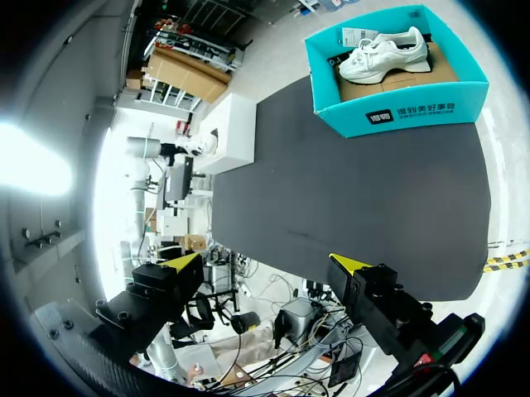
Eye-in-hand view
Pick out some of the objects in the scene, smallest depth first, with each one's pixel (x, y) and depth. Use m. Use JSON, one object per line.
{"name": "white box", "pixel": [233, 119], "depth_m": 0.664}
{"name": "brown cardboard box", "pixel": [166, 69], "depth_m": 2.281}
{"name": "brown cardboard box", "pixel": [195, 242], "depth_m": 2.733}
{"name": "brown cardboard box", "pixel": [219, 74], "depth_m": 2.756}
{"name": "white box", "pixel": [171, 225], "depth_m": 3.436}
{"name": "brown cardboard box", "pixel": [150, 224], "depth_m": 3.448}

